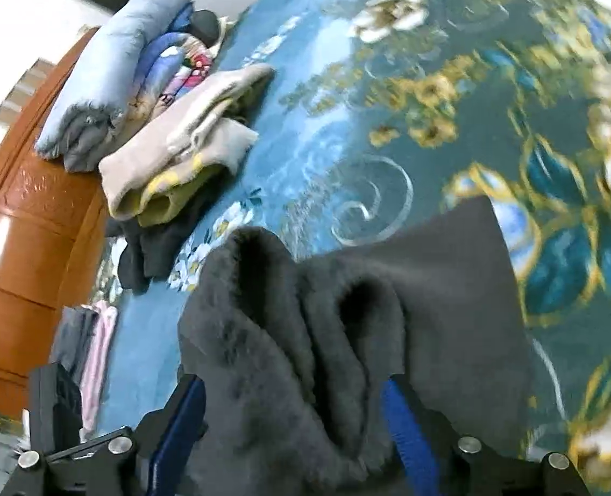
Q: The wooden headboard seen at (13, 259) or the surface at (340, 220), which one's closer?
A: The surface at (340, 220)
Q: Give me the depth of the folded blue quilt seen at (115, 70). Spell it out.
A: Seven hundred forty-four millimetres
Q: Distance of the wooden headboard seen at (13, 259) relative to the folded blue quilt seen at (115, 70)? Spell it out.
A: Seven hundred fifteen millimetres
Q: Give the depth of the surface at (76, 98) relative to the camera. Spell it out.
A: Seven hundred thirteen millimetres
Q: depth of the surface at (502, 164)
Spell it out.
A: One hundred ninety-three millimetres
Q: depth from camera for the surface at (545, 286)
Spell it out.
A: One hundred forty-four millimetres
